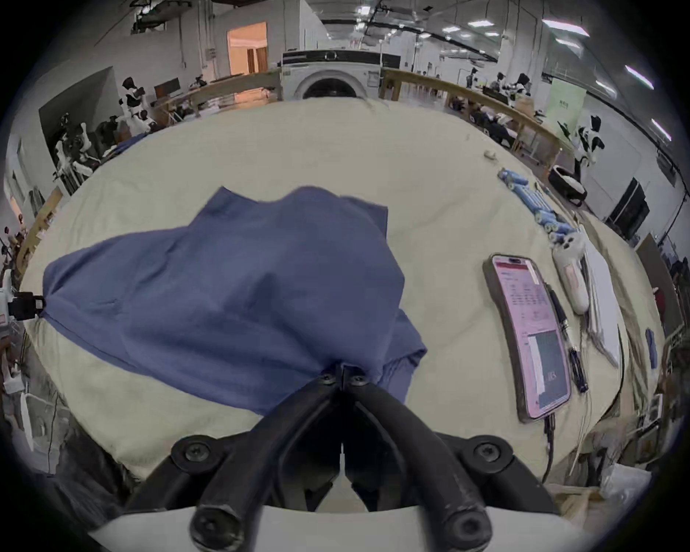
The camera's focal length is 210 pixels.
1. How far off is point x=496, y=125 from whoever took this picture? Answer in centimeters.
Its depth is about 238.4 cm.
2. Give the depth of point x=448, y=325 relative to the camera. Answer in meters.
It's 0.150 m away.
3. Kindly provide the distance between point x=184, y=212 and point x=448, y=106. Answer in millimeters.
The distance is about 7235 mm.
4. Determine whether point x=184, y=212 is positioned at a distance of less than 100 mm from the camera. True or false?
false
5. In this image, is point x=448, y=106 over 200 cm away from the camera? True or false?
true
